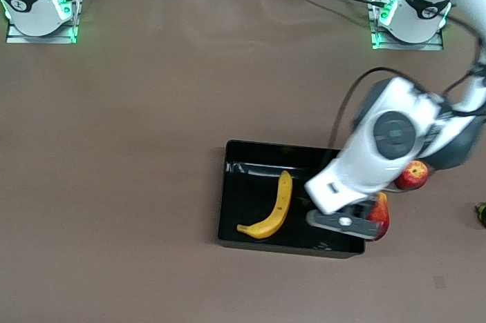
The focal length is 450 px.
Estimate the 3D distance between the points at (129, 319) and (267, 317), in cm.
31.2
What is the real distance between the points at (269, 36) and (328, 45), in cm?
16.7
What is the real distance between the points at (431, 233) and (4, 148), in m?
1.083
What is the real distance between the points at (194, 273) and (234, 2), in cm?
77.9
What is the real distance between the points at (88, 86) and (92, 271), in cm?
50.0
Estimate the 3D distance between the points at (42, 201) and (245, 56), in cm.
65.1
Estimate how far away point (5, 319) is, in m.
1.016
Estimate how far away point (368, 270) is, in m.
1.050
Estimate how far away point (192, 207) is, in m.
1.105
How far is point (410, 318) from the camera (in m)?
1.017
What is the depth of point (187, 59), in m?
1.229
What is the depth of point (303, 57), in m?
1.238
